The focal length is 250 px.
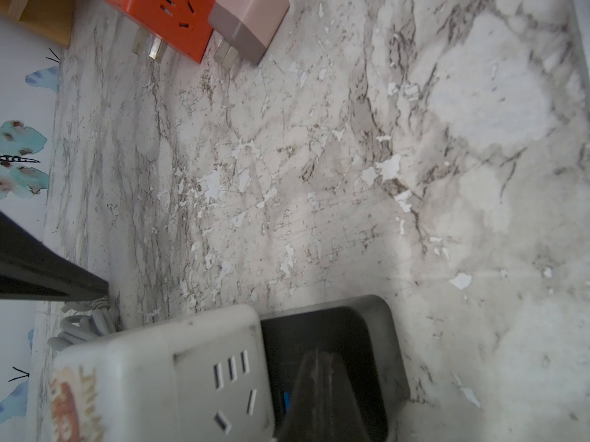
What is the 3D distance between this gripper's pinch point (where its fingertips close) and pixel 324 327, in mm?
14

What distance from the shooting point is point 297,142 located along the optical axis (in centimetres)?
16.4

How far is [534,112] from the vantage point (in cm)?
9.3

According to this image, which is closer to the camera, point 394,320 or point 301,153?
point 394,320

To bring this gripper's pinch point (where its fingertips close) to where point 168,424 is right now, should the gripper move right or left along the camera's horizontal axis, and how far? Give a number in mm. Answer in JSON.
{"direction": "left", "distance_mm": 48}

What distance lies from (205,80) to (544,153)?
0.811 feet

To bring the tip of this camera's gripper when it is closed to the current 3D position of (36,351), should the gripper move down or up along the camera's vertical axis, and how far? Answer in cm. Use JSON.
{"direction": "down", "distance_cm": 14.4}

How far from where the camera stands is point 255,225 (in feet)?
0.584

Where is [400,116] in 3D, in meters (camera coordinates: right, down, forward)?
(0.056, -0.051, 0.126)

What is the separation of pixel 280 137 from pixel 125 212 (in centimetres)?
22.4

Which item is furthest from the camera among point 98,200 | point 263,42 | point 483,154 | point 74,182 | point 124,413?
point 74,182

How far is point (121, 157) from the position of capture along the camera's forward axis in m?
0.321

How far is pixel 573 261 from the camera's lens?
0.267 feet

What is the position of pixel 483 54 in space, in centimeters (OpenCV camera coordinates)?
(8.6, -7.2, 10.6)

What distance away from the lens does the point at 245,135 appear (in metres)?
0.194

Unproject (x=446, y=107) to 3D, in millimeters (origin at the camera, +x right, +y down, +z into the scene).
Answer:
(73, -51, 113)

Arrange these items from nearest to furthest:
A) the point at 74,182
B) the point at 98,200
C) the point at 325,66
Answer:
the point at 325,66 → the point at 98,200 → the point at 74,182

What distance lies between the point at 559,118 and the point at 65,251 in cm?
55.1

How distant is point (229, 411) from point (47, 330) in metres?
0.483

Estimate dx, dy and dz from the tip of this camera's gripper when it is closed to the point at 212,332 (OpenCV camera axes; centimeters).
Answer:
(-4.1, -1.1, 0.5)

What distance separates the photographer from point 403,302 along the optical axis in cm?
11.4

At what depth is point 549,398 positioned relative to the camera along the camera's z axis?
0.081 metres

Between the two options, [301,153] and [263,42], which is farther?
[263,42]

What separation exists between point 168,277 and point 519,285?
24.9 cm

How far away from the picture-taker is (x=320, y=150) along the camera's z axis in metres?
0.152

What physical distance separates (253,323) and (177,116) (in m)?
0.217

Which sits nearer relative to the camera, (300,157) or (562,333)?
(562,333)
